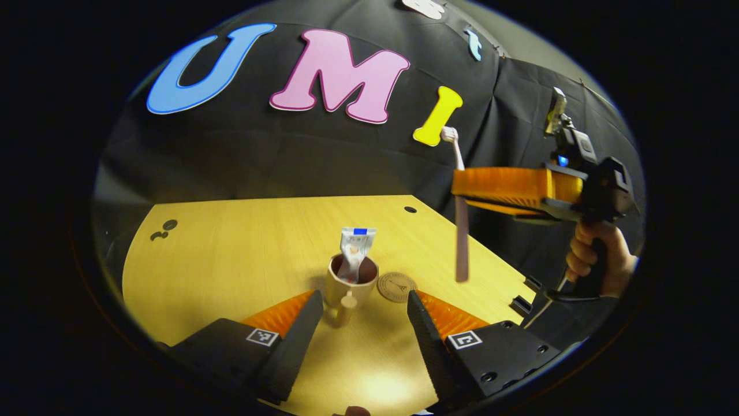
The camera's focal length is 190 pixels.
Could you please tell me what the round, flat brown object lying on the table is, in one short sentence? It looks like a round coaster.
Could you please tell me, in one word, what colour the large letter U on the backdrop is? Blue
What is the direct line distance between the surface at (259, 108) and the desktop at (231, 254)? Estimated: 38.9 centimeters.
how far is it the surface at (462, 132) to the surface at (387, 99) approx 45.2 centimeters
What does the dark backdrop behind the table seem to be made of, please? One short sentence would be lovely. It seems to be made of black fabric.
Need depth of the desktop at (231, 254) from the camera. Approximately 29.5 centimeters.
